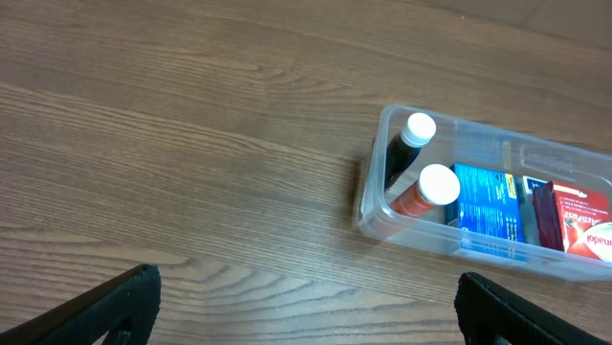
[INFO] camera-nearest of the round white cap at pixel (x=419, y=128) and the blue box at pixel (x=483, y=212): The round white cap
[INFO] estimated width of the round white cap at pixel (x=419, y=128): 2.8 centimetres
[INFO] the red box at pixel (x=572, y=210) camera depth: 33.1 centimetres
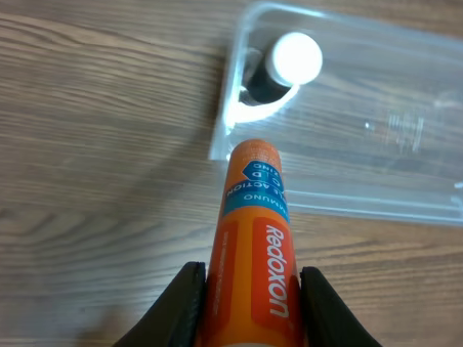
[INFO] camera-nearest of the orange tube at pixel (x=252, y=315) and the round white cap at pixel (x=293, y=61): The orange tube
